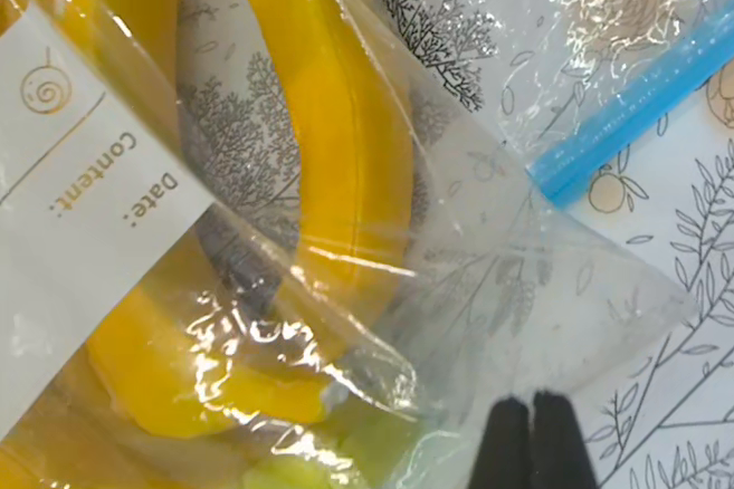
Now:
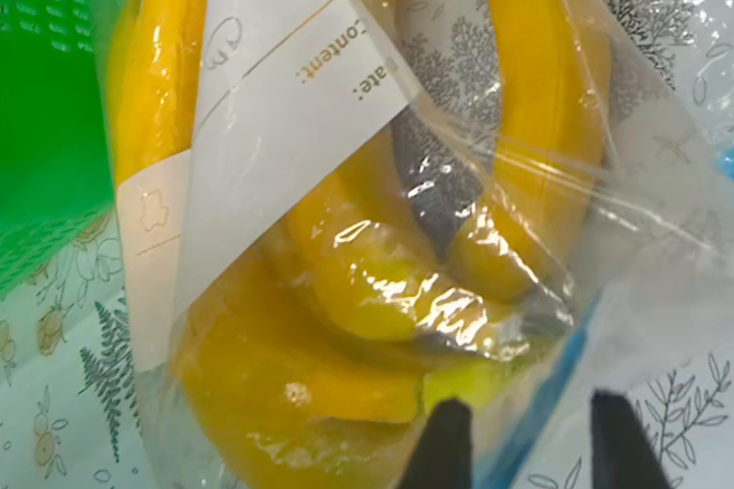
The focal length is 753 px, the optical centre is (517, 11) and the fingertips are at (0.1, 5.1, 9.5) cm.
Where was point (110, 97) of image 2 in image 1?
out of view
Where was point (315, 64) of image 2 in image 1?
[73, 192]
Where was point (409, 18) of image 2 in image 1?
[197, 62]
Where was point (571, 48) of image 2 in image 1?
[372, 98]
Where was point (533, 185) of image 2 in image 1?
[345, 273]
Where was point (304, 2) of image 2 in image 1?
[53, 121]
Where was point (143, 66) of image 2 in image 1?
out of view
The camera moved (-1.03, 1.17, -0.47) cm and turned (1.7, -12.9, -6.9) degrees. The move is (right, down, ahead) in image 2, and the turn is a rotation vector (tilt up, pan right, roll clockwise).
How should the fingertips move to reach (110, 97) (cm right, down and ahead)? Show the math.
Same point in image 1: out of view, so can't triangulate
Estimated depth ~ 26.2 cm
Right of the camera ~ -14.2 cm
Down from the camera ~ 2.8 cm
From the fingertips = (right, down, depth) - fingertips = (-14.2, 2.8, 26.2) - (0.1, 5.1, 9.5) = (-14.3, -2.3, 16.7) cm
Is that point where the fingertips would close? no
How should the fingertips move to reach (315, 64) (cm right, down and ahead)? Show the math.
Same point in image 1: (73, 192)
Lens distortion: small, but non-square pixels can throw off triangulation
Estimated depth ~ 20.6 cm
Right of the camera ~ -5.5 cm
Down from the camera ~ 1.3 cm
From the fingertips = (right, down, depth) - fingertips = (-5.5, 1.3, 20.6) - (0.1, 5.1, 9.5) = (-5.6, -3.8, 11.1) cm
Is that point where the fingertips would close? no
